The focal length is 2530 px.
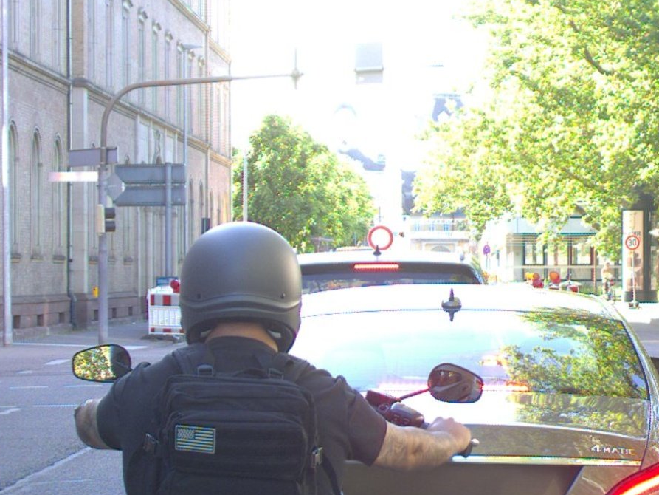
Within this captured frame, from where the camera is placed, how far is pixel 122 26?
6435cm

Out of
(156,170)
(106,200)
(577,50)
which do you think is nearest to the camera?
(106,200)

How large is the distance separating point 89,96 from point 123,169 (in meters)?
3.77

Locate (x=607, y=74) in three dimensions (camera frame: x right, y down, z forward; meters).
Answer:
(8.47, -5.20, 76.74)

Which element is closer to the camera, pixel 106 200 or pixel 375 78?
pixel 375 78

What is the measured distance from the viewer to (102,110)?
201 ft

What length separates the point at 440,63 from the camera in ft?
170

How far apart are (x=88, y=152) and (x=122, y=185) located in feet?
11.6

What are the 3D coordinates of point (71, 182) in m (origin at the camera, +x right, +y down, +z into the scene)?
(-5.87, -1.46, 58.00)

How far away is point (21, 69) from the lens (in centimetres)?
5179

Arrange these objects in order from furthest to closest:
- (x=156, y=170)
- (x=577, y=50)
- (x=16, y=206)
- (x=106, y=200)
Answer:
(x=577, y=50)
(x=156, y=170)
(x=106, y=200)
(x=16, y=206)

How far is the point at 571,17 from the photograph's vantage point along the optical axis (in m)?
75.0

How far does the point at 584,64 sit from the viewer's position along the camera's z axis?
251ft

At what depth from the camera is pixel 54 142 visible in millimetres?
55612

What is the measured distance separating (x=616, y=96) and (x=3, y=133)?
28.9m

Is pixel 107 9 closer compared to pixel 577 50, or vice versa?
pixel 107 9

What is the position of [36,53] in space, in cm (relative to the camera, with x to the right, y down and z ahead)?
(-608, -399, 5306)

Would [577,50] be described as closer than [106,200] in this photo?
No

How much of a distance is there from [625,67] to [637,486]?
69211mm

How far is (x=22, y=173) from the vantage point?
51823mm

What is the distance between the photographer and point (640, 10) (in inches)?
2781

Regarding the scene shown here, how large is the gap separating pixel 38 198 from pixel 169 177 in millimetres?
11037

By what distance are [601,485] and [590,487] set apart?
0.05m
